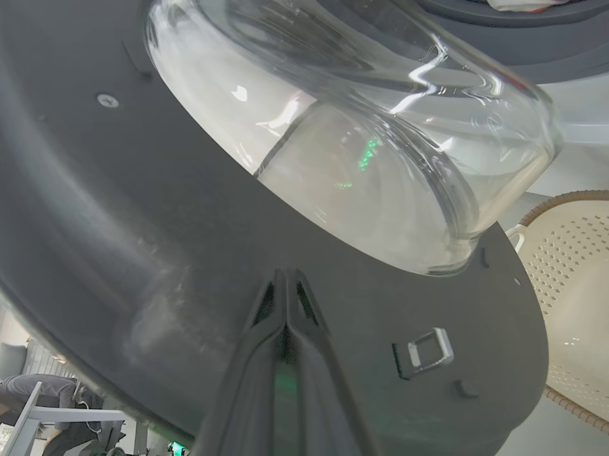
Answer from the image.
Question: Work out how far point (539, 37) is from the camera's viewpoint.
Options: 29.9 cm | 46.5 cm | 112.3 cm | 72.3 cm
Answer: 29.9 cm

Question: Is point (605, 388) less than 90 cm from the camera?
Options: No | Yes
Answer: Yes

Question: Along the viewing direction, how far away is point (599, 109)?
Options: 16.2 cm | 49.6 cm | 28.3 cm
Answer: 28.3 cm

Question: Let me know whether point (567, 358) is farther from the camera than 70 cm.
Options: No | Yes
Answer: No

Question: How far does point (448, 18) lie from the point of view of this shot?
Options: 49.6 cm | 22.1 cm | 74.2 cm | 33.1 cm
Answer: 33.1 cm

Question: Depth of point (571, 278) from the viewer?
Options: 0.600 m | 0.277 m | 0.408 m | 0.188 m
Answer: 0.408 m

